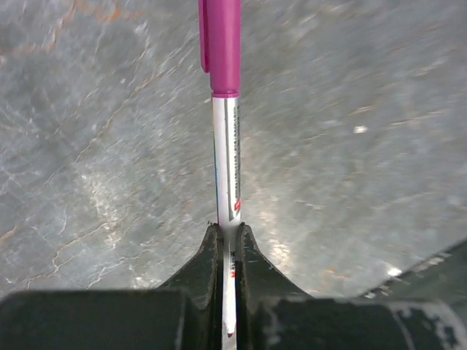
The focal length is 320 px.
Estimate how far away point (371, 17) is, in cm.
26.9
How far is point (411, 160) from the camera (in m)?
0.299
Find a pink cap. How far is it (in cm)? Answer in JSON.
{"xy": [218, 11], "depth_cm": 10.8}
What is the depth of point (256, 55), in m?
0.251
